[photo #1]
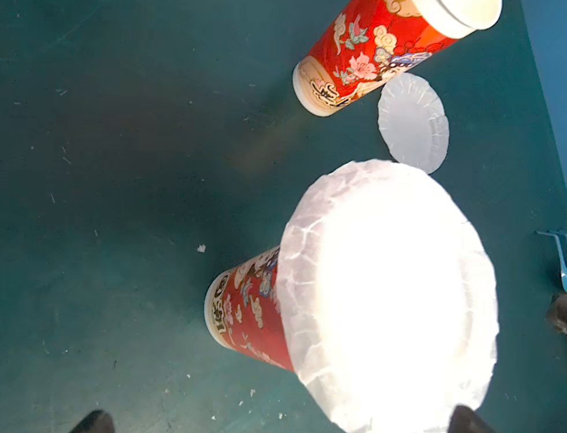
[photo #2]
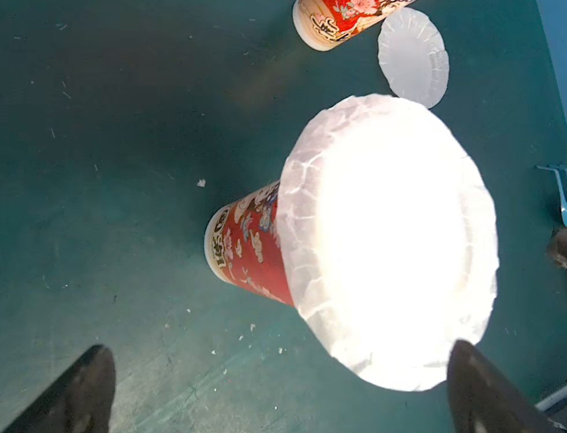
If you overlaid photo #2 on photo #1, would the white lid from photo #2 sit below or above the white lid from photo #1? Above
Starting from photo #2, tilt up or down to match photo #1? Up
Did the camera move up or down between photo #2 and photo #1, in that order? Up
